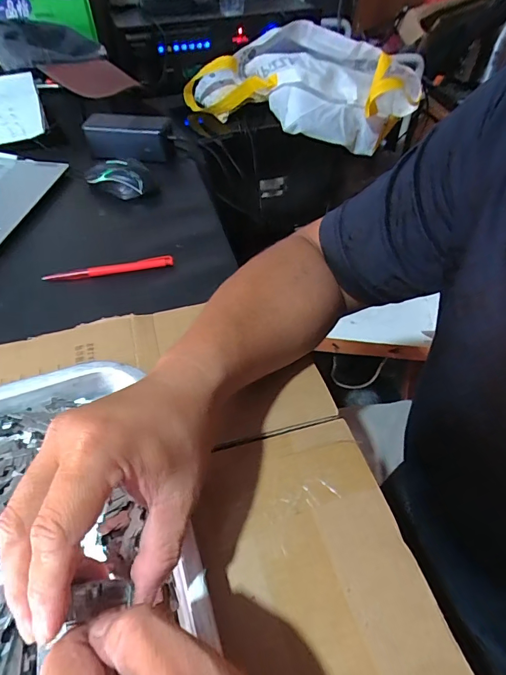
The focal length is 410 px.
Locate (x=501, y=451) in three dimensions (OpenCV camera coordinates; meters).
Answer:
(0.186, 0.085, 0.304)

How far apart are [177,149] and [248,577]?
0.58m

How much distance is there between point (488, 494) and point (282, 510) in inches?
6.57

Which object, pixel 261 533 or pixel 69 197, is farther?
pixel 69 197

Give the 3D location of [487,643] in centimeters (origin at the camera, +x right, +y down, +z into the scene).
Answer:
(18.9, 24.6, 32.8)

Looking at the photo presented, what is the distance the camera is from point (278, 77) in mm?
732

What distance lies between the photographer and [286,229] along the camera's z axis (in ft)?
3.16

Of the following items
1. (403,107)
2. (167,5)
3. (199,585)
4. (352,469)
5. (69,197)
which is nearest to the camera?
(199,585)

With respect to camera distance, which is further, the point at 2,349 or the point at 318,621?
the point at 2,349

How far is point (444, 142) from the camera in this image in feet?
0.96

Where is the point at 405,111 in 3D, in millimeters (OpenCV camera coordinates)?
(300, -445, 802)

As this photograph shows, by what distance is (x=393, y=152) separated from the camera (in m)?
1.03

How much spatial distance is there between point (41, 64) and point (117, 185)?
35.4cm

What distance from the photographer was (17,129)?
64.4 cm

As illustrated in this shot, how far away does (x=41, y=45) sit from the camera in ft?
2.26

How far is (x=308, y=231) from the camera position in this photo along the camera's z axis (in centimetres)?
39.6

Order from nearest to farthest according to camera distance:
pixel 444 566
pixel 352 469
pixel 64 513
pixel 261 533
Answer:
pixel 64 513 < pixel 261 533 < pixel 352 469 < pixel 444 566

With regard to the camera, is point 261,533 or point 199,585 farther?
point 261,533

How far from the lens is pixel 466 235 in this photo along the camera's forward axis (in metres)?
0.28

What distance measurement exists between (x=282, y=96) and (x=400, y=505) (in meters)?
0.69

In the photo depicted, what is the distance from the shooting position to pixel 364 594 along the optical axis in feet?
0.84

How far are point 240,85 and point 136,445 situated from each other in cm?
77.8

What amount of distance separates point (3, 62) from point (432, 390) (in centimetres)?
85.9
